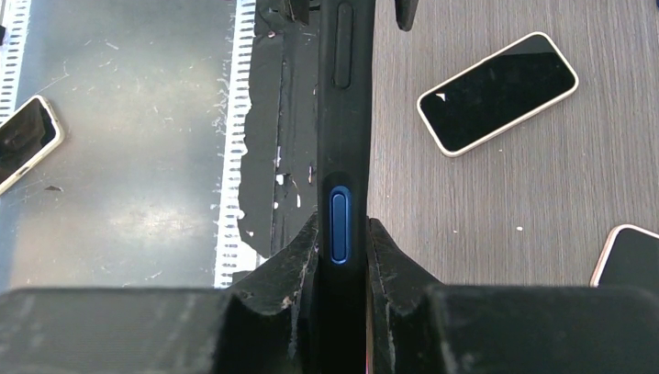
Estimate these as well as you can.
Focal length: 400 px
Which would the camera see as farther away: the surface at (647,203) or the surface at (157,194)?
the surface at (157,194)
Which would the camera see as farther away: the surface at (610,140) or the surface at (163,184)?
the surface at (163,184)
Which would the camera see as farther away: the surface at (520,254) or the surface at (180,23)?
the surface at (180,23)
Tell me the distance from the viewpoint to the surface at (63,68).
~56.8 centimeters
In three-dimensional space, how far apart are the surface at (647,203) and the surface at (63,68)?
~72.6 centimeters
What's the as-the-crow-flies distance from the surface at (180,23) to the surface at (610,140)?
~52.2 centimeters
